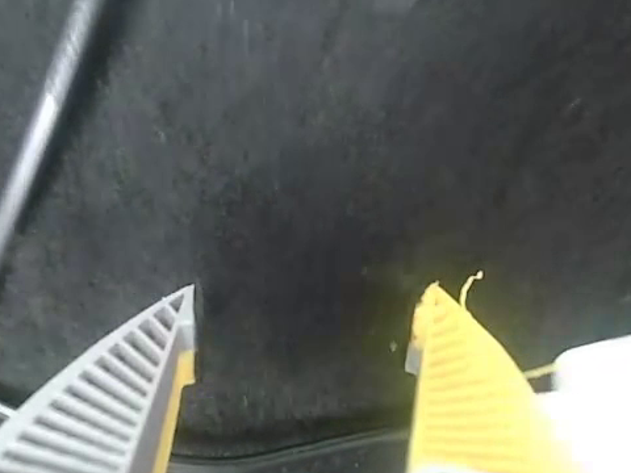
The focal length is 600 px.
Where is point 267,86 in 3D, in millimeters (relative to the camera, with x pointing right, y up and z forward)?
(-9, 28, 111)

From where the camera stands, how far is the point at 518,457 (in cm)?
8.1

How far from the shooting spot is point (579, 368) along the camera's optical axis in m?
0.133

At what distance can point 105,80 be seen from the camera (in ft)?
0.349

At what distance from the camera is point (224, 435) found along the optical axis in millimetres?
138

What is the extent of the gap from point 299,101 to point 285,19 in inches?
0.59

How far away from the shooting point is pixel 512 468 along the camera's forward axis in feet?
0.260

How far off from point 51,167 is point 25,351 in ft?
0.138

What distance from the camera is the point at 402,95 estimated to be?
4.53 inches

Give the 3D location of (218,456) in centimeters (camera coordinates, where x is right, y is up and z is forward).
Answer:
(-2.3, -5.2, 14.0)

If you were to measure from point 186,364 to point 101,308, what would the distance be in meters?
0.026

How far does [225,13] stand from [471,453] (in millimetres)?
81

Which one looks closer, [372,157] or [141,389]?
[141,389]

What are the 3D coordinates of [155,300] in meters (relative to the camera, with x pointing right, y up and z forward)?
(-0.034, -0.013, 0.124)

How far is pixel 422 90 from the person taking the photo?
0.378ft

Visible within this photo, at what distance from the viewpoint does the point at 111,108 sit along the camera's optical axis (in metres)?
0.108

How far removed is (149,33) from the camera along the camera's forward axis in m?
0.104

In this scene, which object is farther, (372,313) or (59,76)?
(372,313)

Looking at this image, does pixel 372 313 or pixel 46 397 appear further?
pixel 372 313

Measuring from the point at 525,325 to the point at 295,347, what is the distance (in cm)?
5.1

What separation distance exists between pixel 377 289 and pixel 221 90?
2.10 inches
